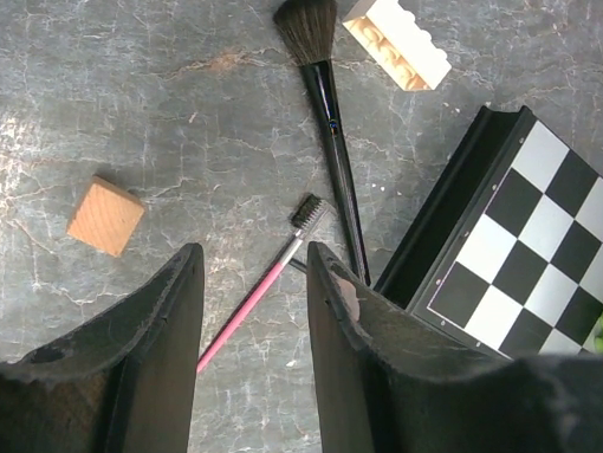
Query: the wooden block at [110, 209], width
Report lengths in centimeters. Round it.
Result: 3 centimetres.
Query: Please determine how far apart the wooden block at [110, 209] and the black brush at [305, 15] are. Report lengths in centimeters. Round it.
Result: 15 centimetres.
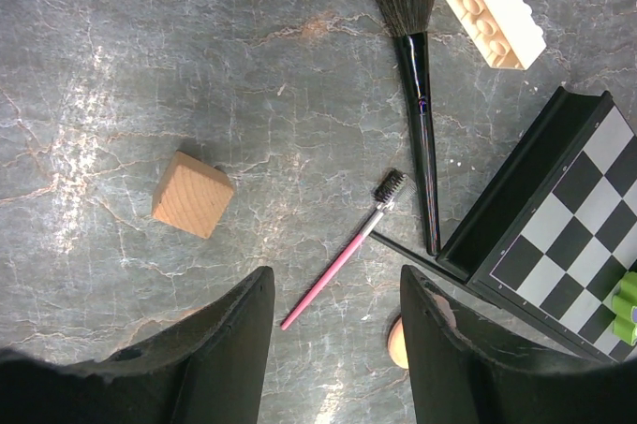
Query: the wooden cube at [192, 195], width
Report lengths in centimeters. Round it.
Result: 3 centimetres.
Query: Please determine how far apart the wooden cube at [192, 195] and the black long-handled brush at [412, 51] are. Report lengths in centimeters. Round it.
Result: 14 centimetres.
